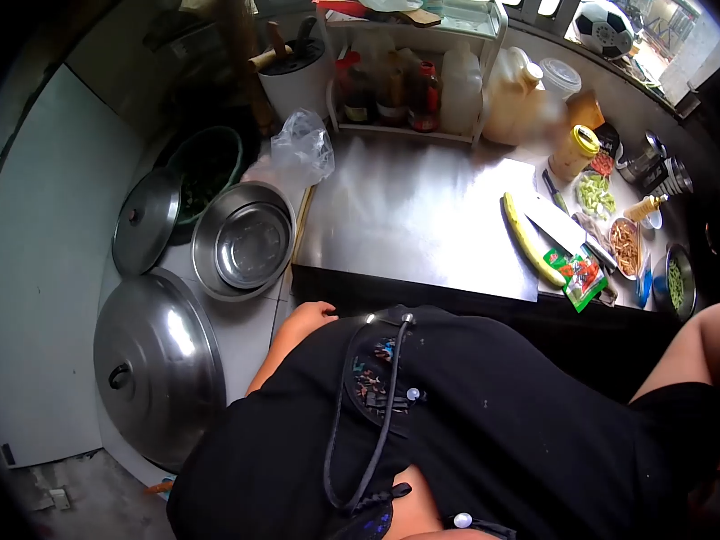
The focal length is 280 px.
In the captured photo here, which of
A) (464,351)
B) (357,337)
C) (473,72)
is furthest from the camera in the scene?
(473,72)

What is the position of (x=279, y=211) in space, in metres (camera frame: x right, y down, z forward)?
(-0.182, -0.132, 0.598)

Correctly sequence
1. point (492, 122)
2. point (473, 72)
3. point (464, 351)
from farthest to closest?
point (492, 122)
point (473, 72)
point (464, 351)

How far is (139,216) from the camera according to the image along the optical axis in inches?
26.29

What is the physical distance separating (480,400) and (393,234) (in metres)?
0.584

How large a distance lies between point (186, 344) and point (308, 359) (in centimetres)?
49.8

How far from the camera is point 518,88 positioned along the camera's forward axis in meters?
0.453

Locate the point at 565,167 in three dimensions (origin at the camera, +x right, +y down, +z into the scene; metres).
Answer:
(0.584, -0.304, 0.596)

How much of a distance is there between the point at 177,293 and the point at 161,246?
17.5 cm

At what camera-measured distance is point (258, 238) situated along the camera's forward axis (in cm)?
65.3

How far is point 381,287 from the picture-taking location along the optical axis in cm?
110.1

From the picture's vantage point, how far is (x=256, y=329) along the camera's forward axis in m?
0.623

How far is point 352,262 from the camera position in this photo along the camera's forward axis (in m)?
0.721

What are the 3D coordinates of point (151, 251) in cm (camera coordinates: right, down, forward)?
(-64.2, -6.2, 67.3)

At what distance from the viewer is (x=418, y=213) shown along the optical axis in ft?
3.427

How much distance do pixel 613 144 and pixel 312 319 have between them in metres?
1.079

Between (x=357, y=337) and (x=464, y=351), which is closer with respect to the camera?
(x=464, y=351)

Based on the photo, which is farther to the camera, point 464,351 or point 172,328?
point 172,328

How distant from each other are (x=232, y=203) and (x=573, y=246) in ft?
2.823

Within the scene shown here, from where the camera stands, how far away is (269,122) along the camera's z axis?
2.187 ft

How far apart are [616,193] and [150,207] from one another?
153.4 cm

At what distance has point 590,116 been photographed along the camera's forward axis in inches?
19.63
